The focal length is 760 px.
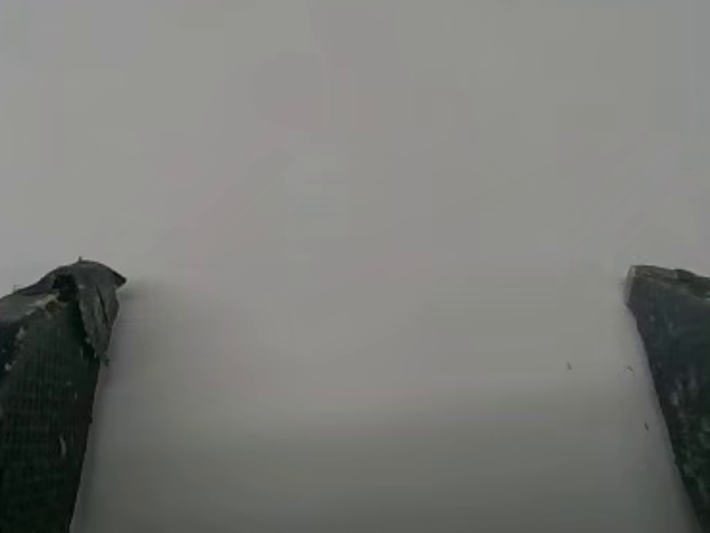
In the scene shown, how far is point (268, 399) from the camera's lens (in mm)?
100

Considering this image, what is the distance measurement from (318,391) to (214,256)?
25 mm

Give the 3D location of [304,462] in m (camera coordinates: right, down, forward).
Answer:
(-0.006, 0.025, 0.096)

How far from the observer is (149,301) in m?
0.106

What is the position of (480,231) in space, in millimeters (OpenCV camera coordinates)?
(18, -5, 109)

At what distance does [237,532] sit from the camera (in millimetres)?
92

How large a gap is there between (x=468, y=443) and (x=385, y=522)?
0.047ft

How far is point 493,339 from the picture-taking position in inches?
4.04

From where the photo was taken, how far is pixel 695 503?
8.4 centimetres

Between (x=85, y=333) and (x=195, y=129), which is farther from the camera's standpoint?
(x=195, y=129)

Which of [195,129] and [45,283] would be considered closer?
[45,283]

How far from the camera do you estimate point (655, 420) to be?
98 millimetres

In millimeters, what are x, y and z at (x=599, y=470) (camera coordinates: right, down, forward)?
(30, 25, 96)

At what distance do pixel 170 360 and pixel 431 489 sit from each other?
3.8 cm

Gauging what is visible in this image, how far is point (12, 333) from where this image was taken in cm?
7.2

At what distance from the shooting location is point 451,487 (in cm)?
9.5

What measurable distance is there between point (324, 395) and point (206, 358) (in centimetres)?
1.7

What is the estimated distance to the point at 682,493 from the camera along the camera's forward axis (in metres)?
0.095

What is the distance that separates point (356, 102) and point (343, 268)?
29mm
